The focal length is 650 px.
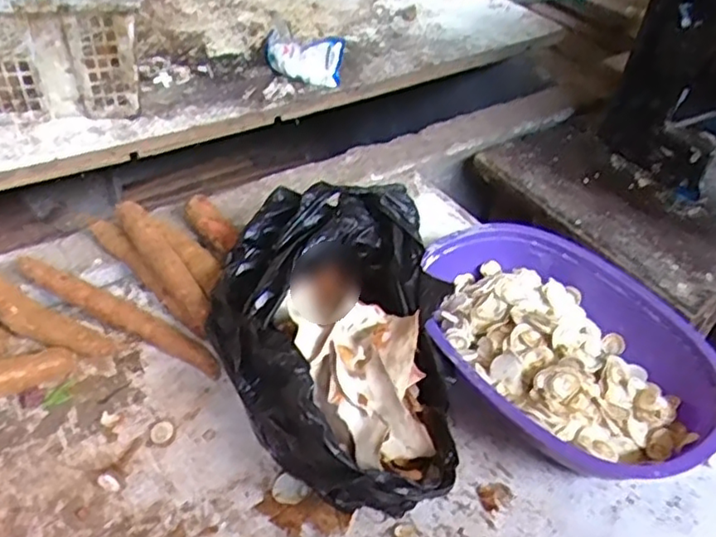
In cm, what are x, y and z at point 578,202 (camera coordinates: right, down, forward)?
(27.4, -8.2, 81.1)

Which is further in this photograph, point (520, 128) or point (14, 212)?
point (14, 212)

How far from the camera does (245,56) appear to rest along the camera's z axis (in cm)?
104.7

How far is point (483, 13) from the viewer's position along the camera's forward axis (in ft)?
3.96

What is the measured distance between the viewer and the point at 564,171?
0.88 metres

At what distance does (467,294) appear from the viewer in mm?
659

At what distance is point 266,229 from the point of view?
64.9 cm

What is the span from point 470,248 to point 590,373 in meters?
0.19

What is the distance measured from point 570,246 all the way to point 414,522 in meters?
0.33

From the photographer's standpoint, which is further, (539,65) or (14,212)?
(14,212)

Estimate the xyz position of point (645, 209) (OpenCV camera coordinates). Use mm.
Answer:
(357, -74, 814)

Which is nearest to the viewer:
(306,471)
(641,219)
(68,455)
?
(306,471)

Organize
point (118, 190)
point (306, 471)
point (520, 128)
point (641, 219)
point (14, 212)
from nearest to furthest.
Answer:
point (306, 471) → point (641, 219) → point (520, 128) → point (14, 212) → point (118, 190)

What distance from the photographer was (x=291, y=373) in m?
0.49

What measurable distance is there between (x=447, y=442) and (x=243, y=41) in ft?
2.63

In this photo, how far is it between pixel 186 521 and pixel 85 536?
75 mm

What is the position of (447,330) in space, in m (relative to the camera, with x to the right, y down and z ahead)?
(0.087, 0.060, 0.631)

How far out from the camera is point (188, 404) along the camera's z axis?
0.59 m

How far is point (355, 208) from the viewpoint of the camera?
0.65 m

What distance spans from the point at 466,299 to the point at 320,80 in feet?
1.55

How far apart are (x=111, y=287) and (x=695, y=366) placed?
1.913ft

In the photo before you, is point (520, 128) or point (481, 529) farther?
point (520, 128)

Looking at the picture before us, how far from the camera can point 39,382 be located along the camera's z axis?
0.59 metres
